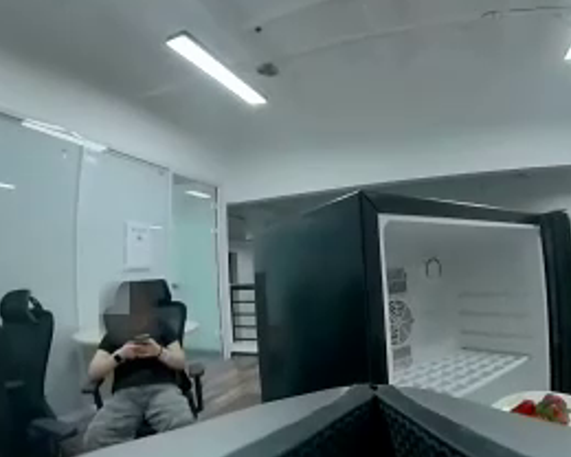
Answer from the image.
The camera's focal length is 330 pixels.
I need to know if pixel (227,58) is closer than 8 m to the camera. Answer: Yes
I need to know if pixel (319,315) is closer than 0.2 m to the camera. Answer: No
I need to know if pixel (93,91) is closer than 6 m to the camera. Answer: Yes
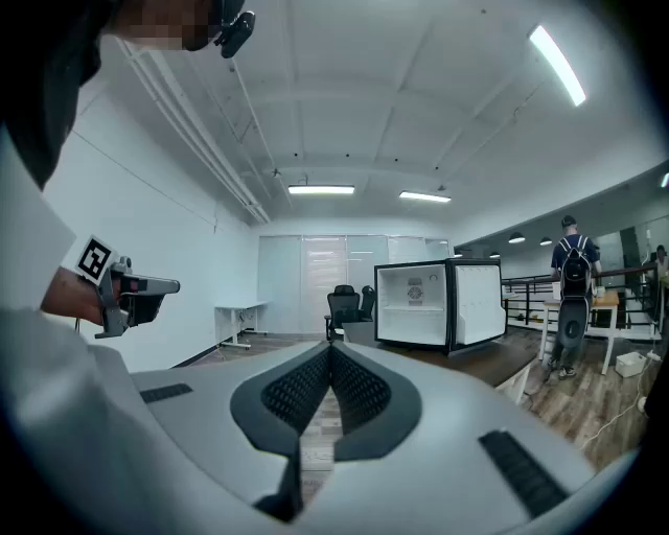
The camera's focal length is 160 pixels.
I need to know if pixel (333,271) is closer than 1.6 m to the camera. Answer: No
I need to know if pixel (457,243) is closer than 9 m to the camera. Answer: Yes
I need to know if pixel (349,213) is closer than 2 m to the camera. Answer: No
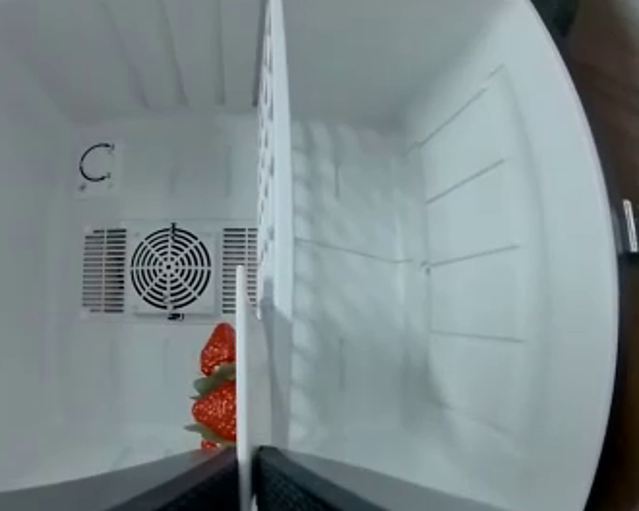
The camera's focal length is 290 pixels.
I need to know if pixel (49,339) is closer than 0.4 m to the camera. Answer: Yes
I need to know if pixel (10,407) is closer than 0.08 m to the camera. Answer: No
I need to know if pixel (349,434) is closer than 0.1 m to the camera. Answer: No
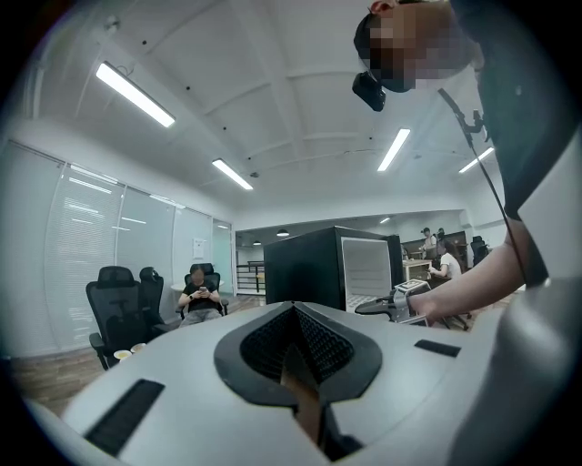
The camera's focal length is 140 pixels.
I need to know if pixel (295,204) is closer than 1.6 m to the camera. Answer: No
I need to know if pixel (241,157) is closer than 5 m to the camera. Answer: Yes
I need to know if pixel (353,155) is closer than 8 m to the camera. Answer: Yes
